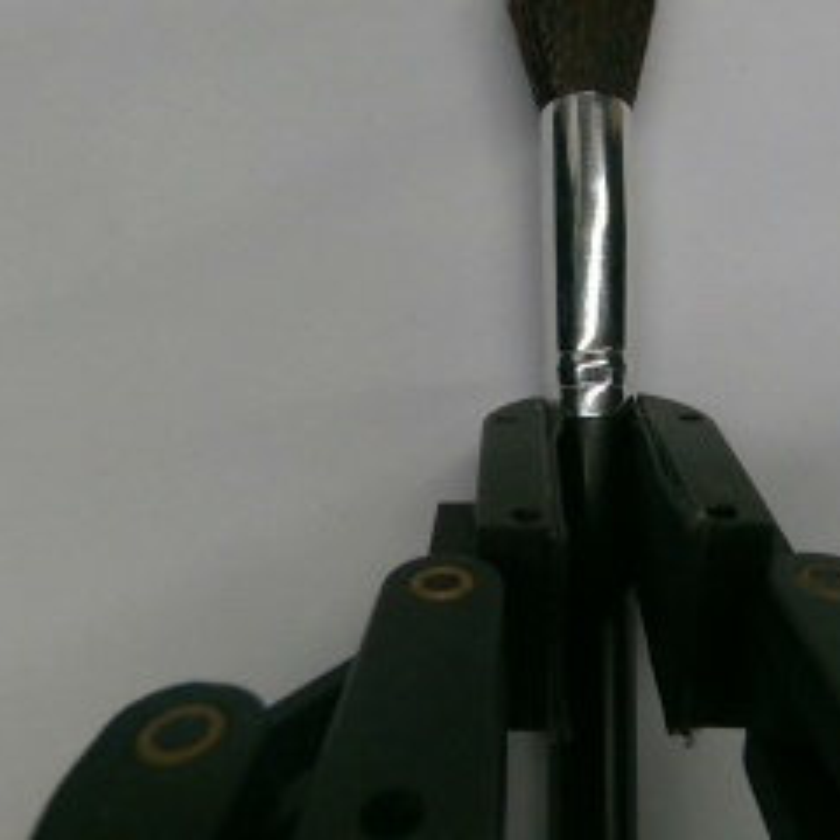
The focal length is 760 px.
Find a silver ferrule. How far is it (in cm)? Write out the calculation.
Position in the image: (582, 120)
Edge pixels: (584, 92), (584, 414)
Size in pixels = 414 - 92 = 322 px
True size ~ 4.0 cm
Depth = focal length * true size / size in pixels = 760 * 4.0 / 322 = 9.4 cm
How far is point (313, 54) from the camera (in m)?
0.12
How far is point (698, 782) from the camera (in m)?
0.10
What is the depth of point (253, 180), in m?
0.12
